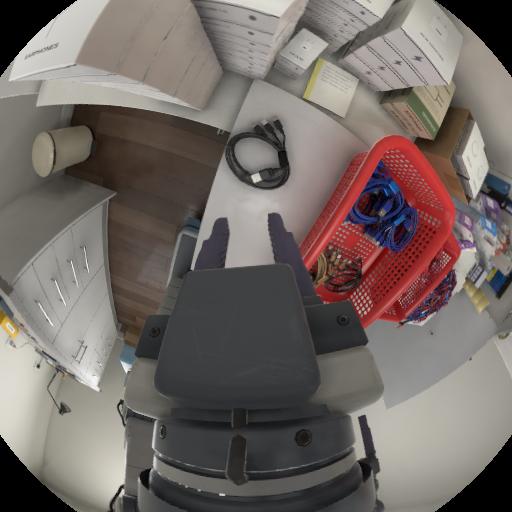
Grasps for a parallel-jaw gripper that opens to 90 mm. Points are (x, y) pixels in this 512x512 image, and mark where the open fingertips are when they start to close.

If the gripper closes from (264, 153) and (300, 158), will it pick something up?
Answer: Yes

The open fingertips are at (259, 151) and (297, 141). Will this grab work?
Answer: No

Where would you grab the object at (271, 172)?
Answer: [[235, 185], [261, 158]]

